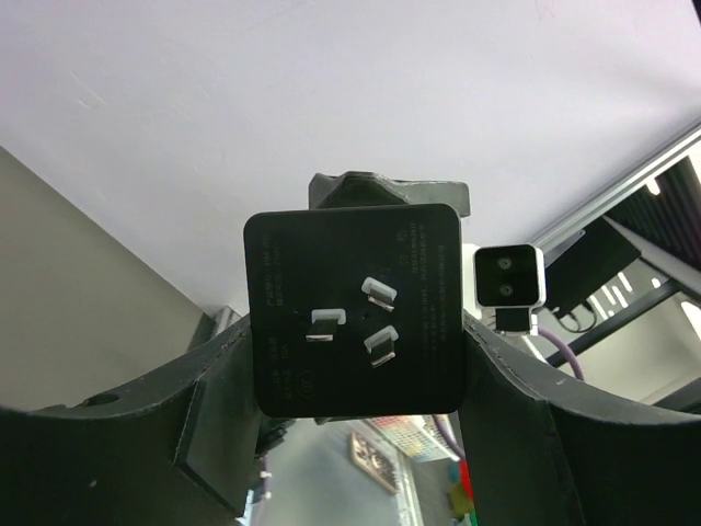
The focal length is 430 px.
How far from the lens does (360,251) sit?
116 mm

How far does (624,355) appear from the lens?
14.772 ft

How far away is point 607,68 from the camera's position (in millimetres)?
721

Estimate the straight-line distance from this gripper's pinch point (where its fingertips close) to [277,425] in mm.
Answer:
400

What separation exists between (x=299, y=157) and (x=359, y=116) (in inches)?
4.82

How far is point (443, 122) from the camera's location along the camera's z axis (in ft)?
2.403

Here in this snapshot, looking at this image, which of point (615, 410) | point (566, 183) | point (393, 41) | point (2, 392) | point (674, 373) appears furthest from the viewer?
point (674, 373)

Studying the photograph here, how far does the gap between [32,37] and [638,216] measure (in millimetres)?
5088

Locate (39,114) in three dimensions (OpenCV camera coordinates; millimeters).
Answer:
(-492, -232, 658)

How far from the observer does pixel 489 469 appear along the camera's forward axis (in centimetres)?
10.0

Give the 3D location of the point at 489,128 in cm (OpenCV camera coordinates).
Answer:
(23.3, -23.6, 74.6)

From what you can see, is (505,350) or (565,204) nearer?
(505,350)

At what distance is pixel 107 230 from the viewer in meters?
0.709

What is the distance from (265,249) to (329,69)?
63.5cm

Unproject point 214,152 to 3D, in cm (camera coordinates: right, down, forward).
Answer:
(-23.8, -18.5, 71.4)

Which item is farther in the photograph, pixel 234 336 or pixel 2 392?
pixel 2 392

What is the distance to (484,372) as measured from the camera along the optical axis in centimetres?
10.2

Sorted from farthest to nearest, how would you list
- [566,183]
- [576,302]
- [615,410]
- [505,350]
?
[576,302] > [566,183] > [505,350] > [615,410]

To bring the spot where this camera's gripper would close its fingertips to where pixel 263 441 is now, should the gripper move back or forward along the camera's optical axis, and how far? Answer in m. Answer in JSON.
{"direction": "forward", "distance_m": 0.354}

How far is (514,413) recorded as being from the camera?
0.273 feet

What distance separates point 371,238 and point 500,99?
0.710m

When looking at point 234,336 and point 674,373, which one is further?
point 674,373

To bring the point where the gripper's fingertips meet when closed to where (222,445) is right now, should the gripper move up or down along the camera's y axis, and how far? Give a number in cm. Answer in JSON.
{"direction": "down", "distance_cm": 2.2}

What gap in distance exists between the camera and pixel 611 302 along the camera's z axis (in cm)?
479.6

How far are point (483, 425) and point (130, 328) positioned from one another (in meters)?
0.619

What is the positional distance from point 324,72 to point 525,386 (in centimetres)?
68.4

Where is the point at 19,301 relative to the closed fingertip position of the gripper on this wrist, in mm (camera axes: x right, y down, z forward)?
(-393, 25, 343)
